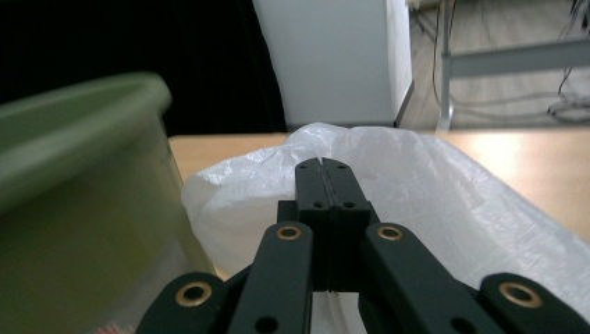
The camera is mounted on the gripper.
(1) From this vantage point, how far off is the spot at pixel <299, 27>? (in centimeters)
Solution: Looks like 170.5cm.
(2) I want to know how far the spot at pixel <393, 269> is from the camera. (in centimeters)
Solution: 5.9cm, roughly.
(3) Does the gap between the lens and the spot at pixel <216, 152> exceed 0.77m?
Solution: No
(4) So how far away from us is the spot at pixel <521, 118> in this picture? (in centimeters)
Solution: It's 161.2cm away.
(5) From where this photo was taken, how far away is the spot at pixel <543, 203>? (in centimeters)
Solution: That's 28.2cm.
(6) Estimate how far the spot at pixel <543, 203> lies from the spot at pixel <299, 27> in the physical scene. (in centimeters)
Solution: ~165.6cm
